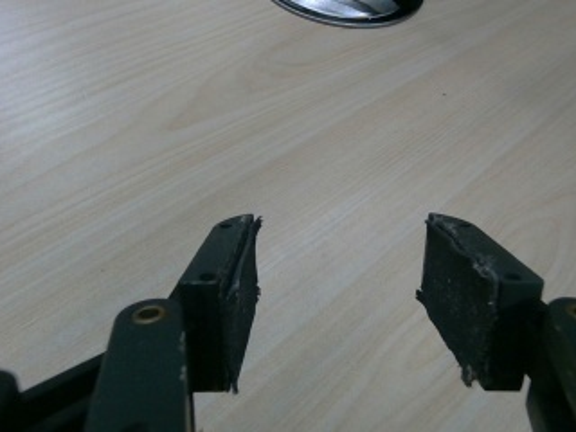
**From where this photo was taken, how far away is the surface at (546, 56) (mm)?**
306 millimetres

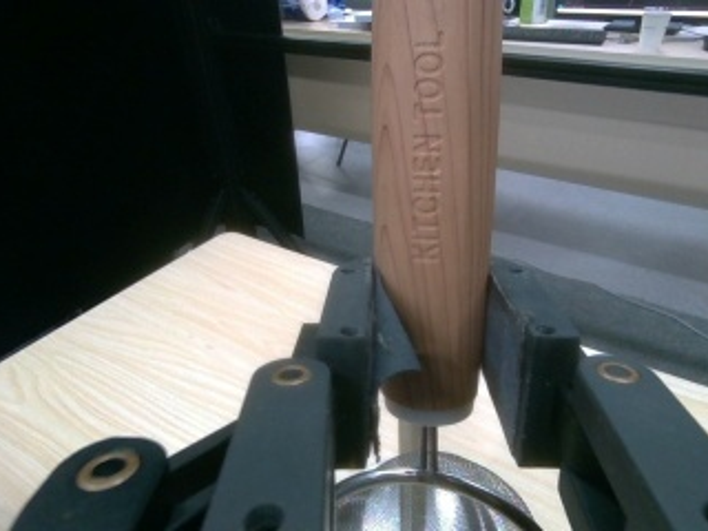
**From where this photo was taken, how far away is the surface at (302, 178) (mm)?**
2466 millimetres

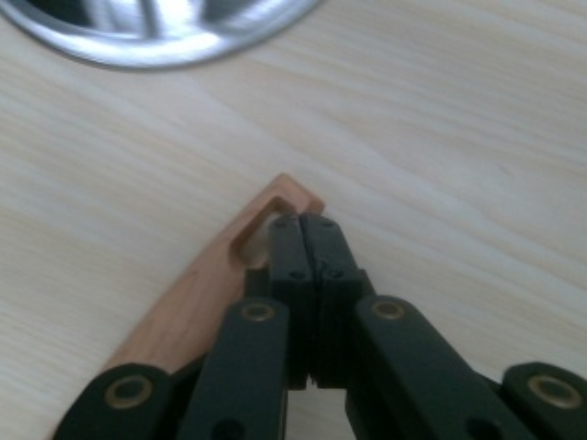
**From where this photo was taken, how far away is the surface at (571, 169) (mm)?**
125 millimetres

